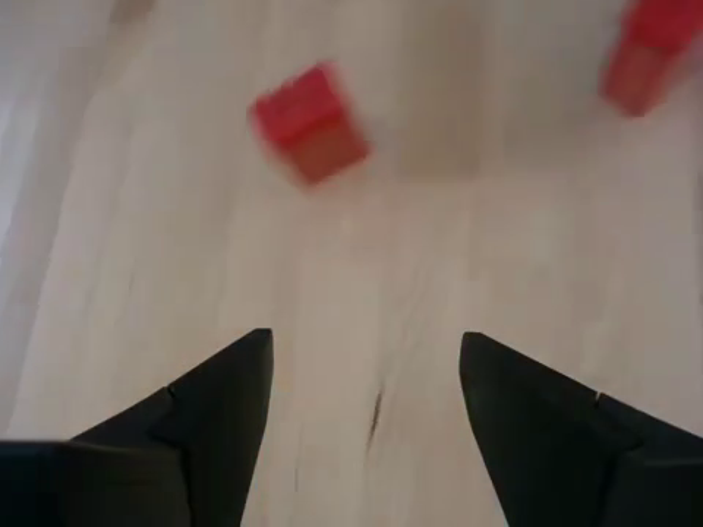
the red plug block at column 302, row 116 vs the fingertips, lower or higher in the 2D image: higher
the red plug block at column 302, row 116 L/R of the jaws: left
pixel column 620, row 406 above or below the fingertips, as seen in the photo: below
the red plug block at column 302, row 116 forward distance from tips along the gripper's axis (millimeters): 140
